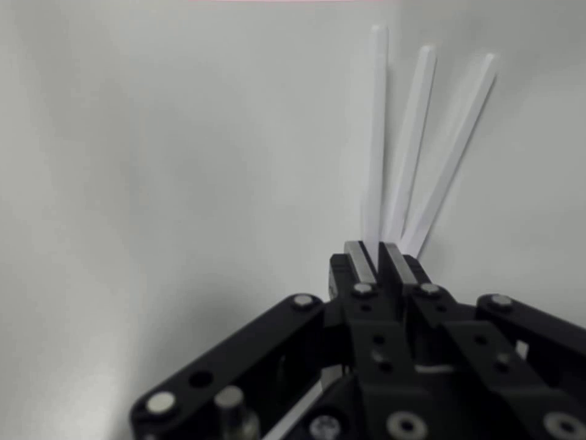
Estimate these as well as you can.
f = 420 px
the depth at the spot at column 104, row 140? Tell me briefly.
Answer: From the viewpoint of this photo, the spot at column 104, row 140 is 0.172 m away.
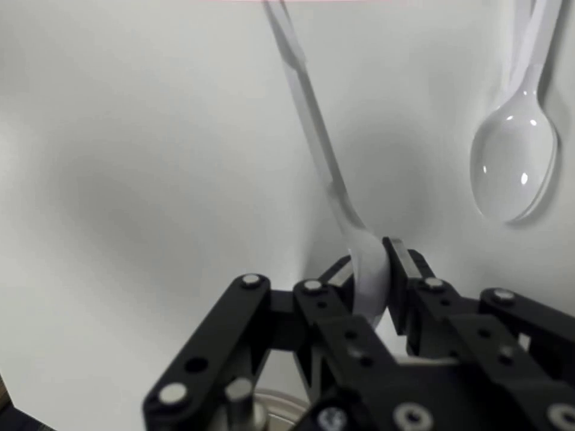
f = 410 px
the depth at the spot at column 24, row 339? Tell me briefly.
Answer: From the viewpoint of this photo, the spot at column 24, row 339 is 0.554 m away.
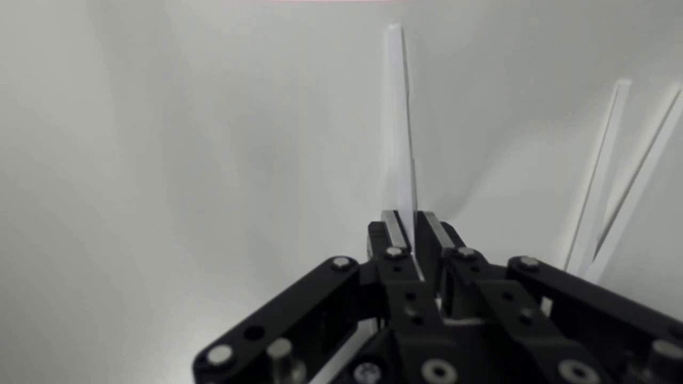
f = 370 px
the depth at the spot at column 231, row 117? Tell me briefly.
Answer: From the viewpoint of this photo, the spot at column 231, row 117 is 0.159 m away.
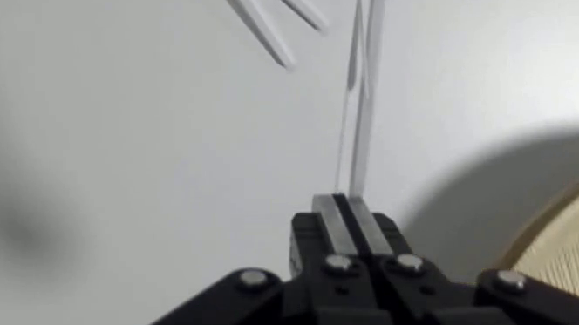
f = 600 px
the depth at the spot at column 85, row 247? Tell me briefly.
Answer: From the viewpoint of this photo, the spot at column 85, row 247 is 0.308 m away.
